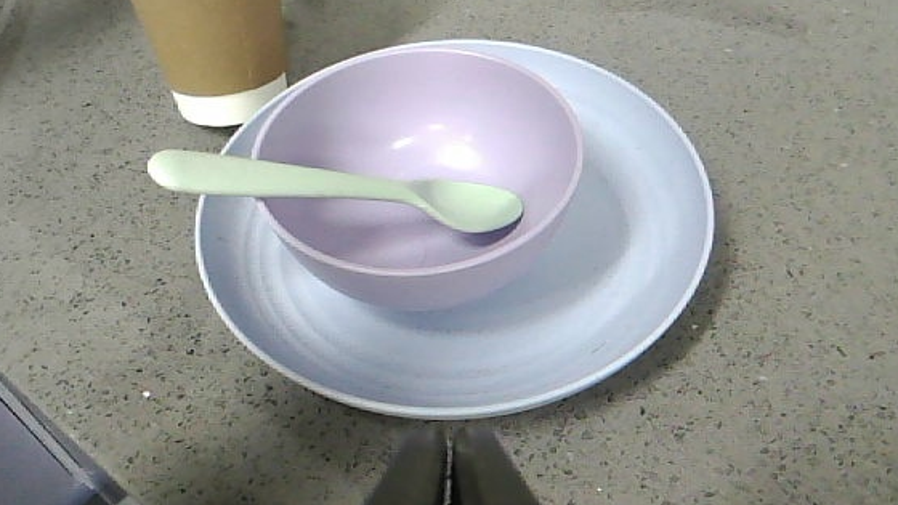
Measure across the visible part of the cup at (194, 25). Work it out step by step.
Physical size ≈ 6.6 cm
Opposite edges: (145, 29), (281, 18)
Size in pixels = √((281 - 145)² + (29 - 18)²) = 136 px
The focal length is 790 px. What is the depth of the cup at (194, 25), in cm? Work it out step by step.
Distance from the camera = focal length × physical size / size in pixels = 790 × 6.6 / 136 = 38.3 cm
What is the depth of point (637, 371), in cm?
32.7
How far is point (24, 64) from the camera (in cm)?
47.9
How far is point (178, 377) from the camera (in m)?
0.336
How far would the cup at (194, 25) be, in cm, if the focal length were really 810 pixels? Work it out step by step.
Distance from the camera = focal length × physical size / size in pixels = 810 × 6.6 / 136 = 39.3 cm
